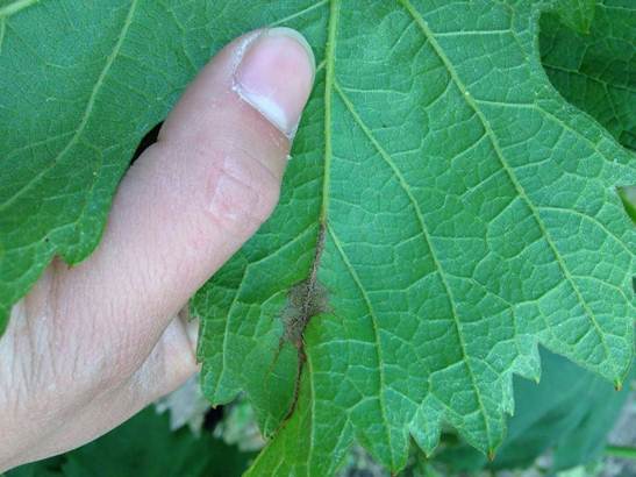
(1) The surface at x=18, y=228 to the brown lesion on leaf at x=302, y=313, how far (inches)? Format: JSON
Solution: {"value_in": 2.0}
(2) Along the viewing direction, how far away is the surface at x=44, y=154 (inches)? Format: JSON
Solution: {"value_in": 7.5}
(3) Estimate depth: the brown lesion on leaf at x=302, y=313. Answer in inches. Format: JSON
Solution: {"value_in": 8.2}
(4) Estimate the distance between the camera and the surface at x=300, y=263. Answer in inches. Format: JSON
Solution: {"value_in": 8.2}
